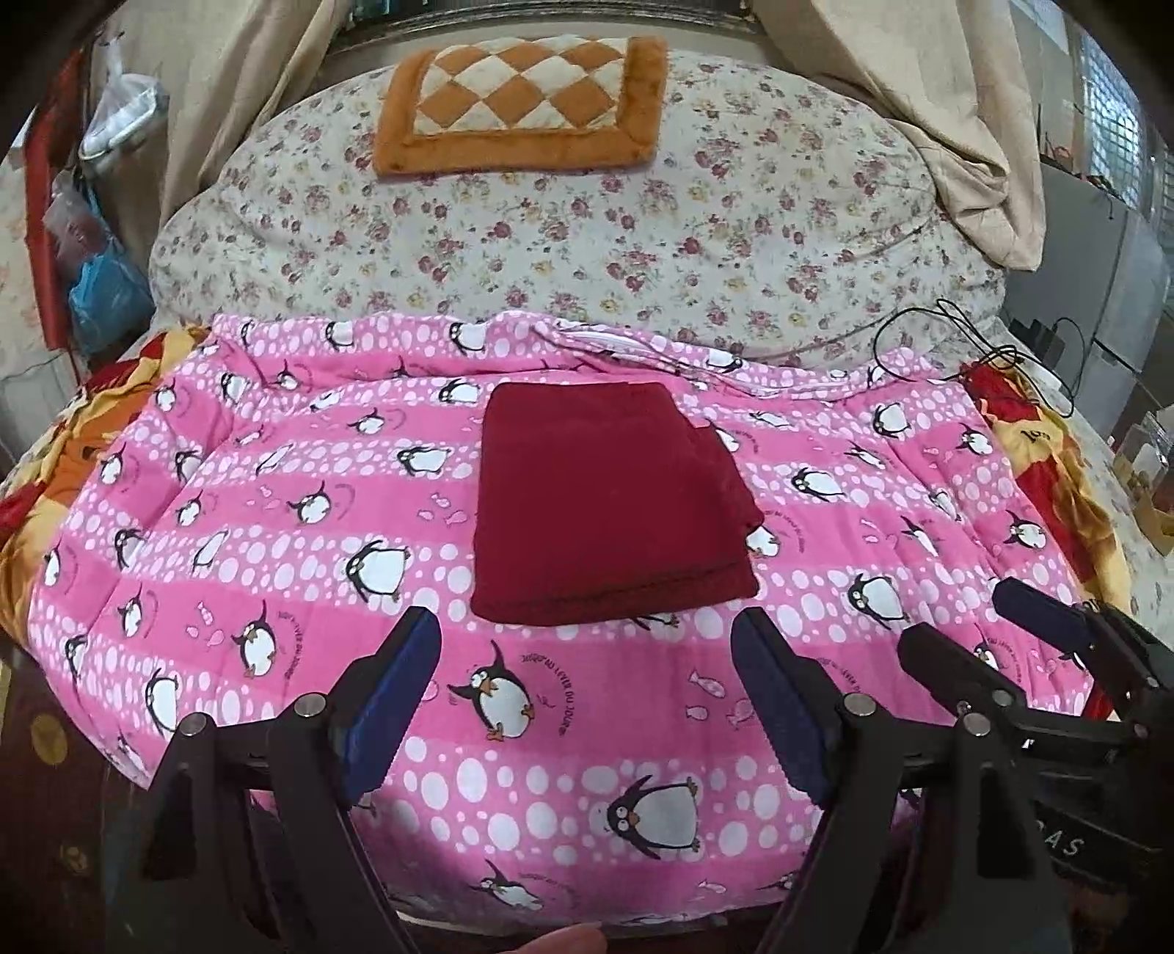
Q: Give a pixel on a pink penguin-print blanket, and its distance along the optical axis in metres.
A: (257, 529), 0.320 meters
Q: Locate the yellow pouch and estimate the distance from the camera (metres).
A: I can't see the yellow pouch here.
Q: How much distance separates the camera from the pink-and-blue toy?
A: I can't find the pink-and-blue toy in this picture.
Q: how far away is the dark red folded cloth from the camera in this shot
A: 0.316 meters
